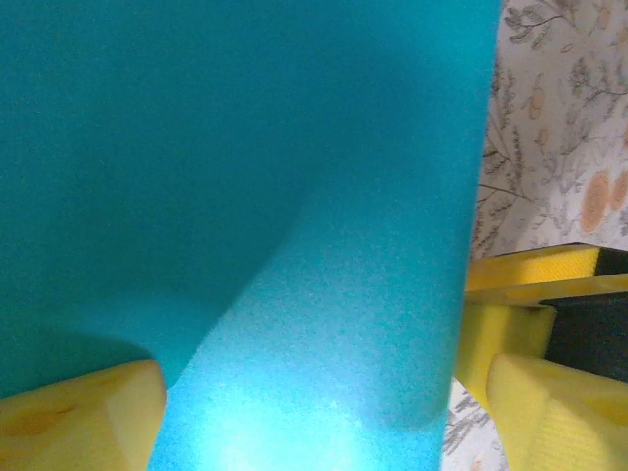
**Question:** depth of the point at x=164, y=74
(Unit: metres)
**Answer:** 0.079 m

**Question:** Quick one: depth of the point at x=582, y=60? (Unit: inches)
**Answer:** 7.3 in

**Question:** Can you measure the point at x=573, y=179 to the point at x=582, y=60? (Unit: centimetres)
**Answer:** 6.1 cm

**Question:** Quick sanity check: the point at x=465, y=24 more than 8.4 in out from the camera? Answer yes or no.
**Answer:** No

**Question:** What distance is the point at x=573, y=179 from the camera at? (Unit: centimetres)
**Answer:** 20.9 cm

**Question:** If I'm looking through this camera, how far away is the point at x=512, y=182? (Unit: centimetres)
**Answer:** 17.2 cm

